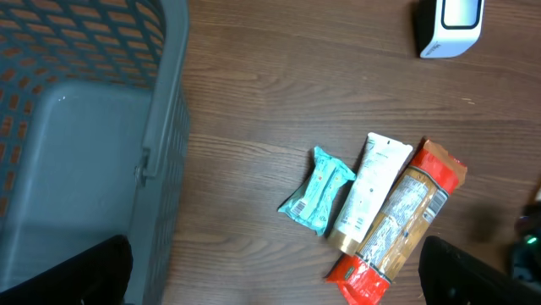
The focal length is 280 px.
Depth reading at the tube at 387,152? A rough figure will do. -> About 47 cm.
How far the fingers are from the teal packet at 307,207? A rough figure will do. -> About 35 cm.
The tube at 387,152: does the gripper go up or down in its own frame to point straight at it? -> Down.
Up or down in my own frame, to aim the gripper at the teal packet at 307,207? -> Down.
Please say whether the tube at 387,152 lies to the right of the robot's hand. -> Yes.
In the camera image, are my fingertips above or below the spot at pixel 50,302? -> Above.
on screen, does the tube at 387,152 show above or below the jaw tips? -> Above.
